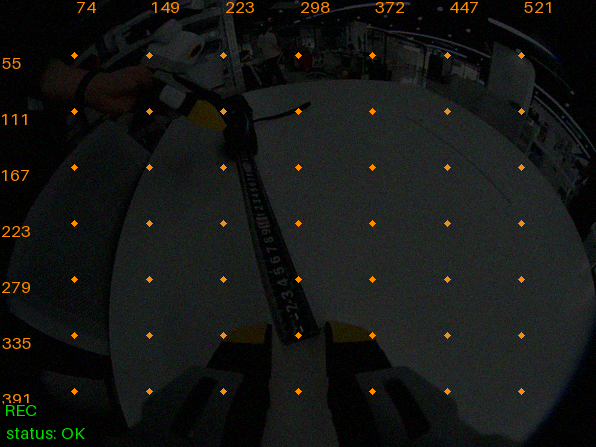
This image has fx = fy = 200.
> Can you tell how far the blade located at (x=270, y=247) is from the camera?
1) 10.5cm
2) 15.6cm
2
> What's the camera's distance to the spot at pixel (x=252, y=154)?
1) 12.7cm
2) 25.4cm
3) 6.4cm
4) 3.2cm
2
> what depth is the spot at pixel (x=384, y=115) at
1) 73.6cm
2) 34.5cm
2
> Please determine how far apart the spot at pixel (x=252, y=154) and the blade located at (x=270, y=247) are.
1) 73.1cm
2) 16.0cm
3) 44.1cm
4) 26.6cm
2
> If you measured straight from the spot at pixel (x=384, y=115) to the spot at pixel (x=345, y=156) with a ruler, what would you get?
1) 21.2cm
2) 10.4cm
1
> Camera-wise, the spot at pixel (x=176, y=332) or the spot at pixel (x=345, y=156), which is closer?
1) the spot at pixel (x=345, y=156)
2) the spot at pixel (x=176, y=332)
2
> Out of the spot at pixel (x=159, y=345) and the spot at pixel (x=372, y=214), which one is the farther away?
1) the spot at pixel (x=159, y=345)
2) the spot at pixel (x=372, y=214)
2
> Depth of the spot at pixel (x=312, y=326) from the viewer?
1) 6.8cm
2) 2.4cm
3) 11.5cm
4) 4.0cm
3
